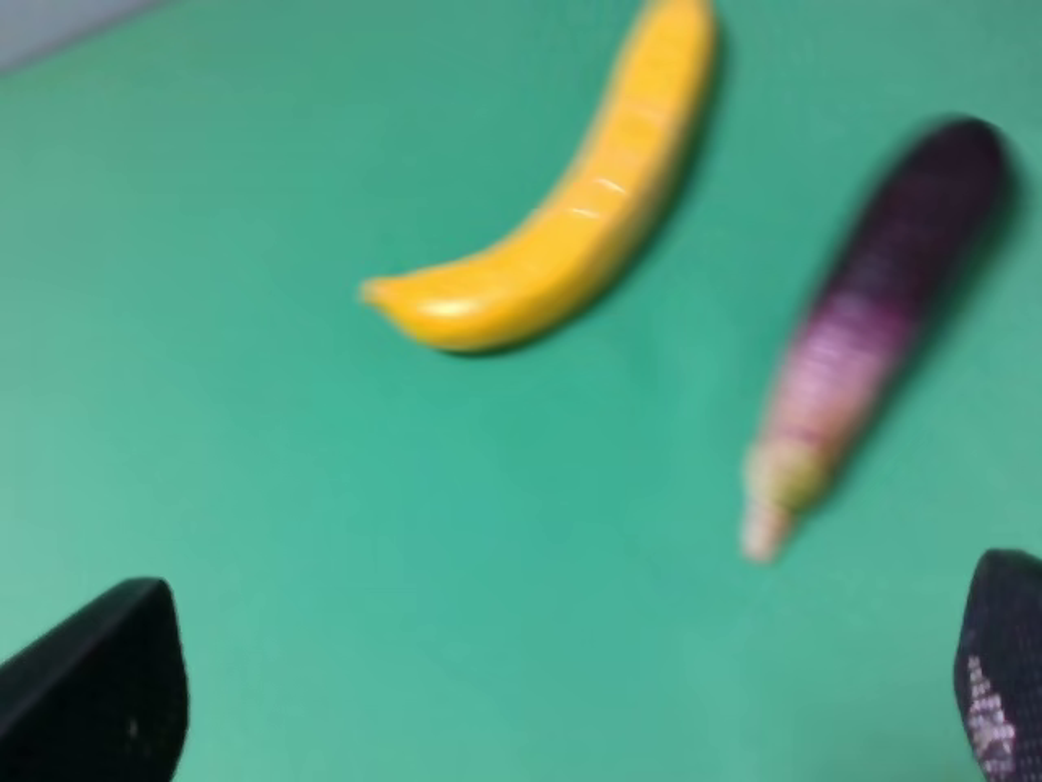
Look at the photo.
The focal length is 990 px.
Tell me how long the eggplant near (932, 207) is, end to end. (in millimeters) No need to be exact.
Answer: 166
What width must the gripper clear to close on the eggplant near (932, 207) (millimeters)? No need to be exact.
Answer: 35
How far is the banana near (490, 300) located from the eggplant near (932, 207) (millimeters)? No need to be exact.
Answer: 157
